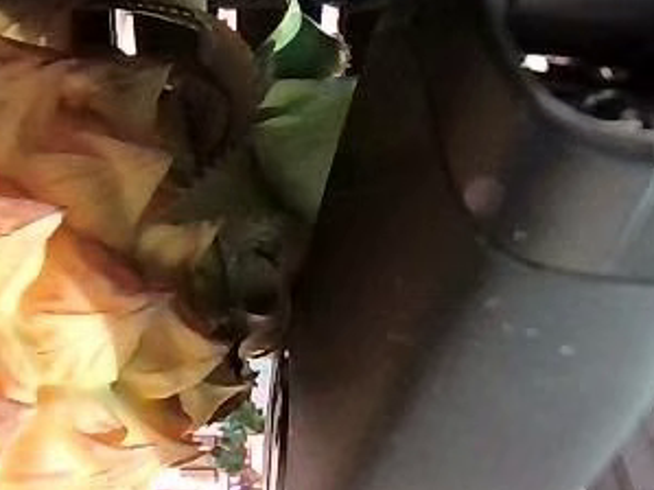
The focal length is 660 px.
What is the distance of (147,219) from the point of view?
0.267 feet

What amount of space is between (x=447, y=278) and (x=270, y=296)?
3.0 centimetres

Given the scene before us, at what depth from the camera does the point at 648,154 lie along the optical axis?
0.054 metres

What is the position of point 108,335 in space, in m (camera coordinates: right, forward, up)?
(-0.027, 0.079, -0.011)

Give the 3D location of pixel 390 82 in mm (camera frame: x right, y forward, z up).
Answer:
(6, 65, 16)

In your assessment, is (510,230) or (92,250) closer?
(510,230)

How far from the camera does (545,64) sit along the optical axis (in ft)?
0.209

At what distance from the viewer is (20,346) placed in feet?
0.254

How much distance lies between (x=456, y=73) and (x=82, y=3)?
0.047m

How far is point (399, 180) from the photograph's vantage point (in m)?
0.064

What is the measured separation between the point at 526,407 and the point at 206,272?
0.039m

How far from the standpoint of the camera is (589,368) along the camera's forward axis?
7.0cm

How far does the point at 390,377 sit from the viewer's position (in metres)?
0.072

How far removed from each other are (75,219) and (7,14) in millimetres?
27

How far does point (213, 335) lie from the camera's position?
0.275 feet

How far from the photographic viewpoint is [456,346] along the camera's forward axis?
0.067 m

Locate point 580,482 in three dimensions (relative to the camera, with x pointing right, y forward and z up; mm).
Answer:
(29, 85, -27)
